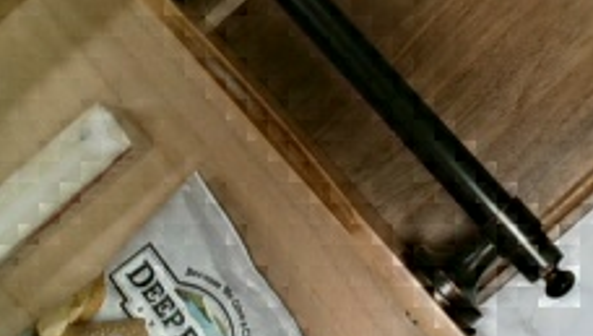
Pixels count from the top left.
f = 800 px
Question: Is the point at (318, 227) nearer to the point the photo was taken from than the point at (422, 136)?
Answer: no

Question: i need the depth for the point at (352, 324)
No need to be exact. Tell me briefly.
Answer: Roughly 44 cm.

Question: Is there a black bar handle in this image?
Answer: yes

